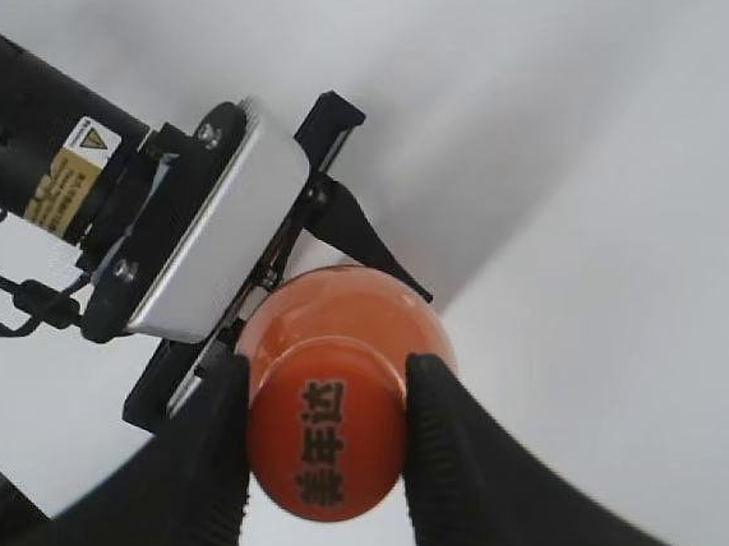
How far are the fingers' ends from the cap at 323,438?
1.2 centimeters
